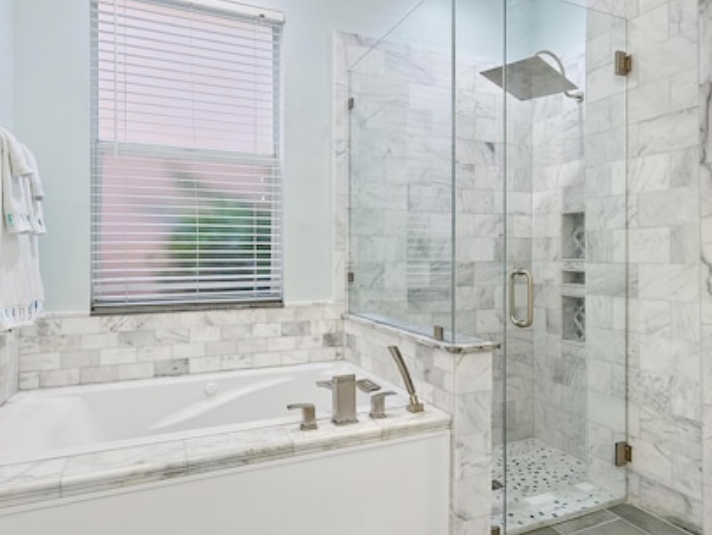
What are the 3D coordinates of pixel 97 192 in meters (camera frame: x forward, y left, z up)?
(2.73, 1.23, 0.36)

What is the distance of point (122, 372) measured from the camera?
2752mm

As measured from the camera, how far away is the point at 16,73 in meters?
2.58

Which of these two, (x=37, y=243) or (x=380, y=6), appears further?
(x=380, y=6)

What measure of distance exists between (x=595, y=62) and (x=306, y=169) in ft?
5.20

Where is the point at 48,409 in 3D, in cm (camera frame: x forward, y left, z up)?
(244, 130, -61)

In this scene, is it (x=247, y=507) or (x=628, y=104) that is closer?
(x=247, y=507)

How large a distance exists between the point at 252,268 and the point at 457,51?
154cm

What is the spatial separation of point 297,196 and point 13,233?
4.55ft

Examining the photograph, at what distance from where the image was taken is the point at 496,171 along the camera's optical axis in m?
2.28

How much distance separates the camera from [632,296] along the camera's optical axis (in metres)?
2.36

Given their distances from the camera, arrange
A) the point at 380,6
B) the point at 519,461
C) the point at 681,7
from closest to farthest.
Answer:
the point at 681,7
the point at 519,461
the point at 380,6

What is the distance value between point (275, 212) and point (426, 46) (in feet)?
3.88

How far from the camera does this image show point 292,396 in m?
2.82

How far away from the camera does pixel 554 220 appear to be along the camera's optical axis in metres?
2.49

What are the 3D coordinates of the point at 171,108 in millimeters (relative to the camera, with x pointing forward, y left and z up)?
(2831, 920, 805)

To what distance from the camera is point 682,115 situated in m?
2.09

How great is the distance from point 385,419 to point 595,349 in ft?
3.78

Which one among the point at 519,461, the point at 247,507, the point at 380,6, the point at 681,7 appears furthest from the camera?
the point at 380,6

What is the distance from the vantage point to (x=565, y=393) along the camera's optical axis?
2554 millimetres

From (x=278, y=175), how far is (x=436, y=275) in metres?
1.16

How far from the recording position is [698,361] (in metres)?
2.03
